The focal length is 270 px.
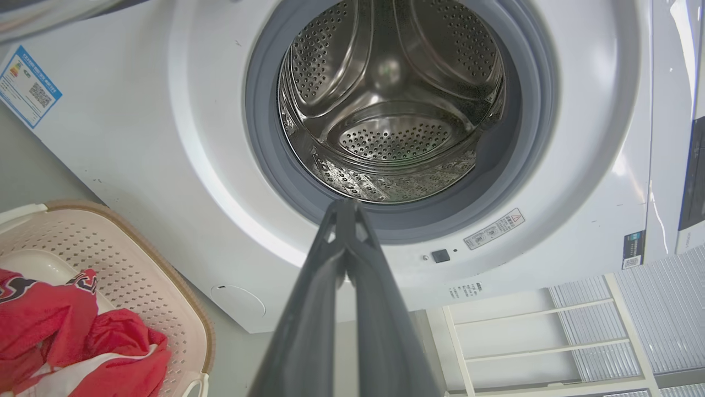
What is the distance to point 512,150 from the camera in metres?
0.31

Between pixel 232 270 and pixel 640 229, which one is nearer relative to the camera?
pixel 640 229

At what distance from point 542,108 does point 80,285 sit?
22.33 inches

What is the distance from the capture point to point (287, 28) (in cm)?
27.0

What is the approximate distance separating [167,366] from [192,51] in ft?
1.41

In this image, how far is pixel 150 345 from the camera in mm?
361

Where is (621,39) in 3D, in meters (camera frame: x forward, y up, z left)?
(0.224, 0.133, -0.238)

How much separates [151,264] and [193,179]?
0.419 feet

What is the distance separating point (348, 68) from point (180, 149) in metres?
0.43

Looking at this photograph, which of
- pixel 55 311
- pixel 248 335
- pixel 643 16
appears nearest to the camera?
pixel 643 16

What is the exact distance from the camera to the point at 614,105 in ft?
0.84

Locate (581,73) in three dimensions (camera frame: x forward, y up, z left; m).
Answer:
(0.251, 0.113, -0.221)

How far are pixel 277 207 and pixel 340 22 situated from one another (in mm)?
442

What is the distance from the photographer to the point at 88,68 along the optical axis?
0.30 metres

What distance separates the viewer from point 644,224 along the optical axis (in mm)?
312

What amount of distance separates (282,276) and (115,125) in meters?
0.32

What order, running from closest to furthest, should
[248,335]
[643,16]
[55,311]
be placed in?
1. [643,16]
2. [55,311]
3. [248,335]

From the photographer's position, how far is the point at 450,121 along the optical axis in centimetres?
67.2

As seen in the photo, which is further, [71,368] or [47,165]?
[47,165]

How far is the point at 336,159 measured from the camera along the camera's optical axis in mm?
749

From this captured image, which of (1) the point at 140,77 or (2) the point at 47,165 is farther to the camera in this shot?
(2) the point at 47,165

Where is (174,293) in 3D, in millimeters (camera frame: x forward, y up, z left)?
(380, -144, 250)

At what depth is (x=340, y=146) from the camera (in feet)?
2.45
